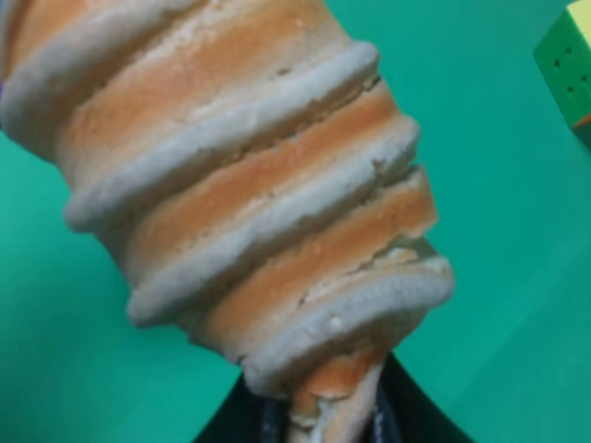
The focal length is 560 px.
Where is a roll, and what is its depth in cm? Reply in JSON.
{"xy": [230, 185], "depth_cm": 8.7}
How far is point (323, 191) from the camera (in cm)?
8.8
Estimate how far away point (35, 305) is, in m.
0.34
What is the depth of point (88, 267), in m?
0.34
